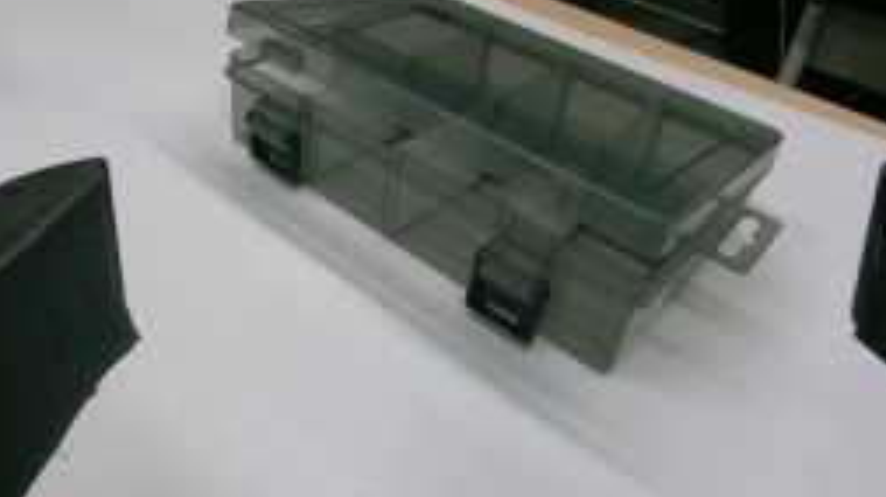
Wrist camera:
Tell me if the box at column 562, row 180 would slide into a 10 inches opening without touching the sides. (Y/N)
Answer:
Y.
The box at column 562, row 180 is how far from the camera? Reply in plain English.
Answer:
From the viewpoint of this photo, the box at column 562, row 180 is 9.2 inches away.
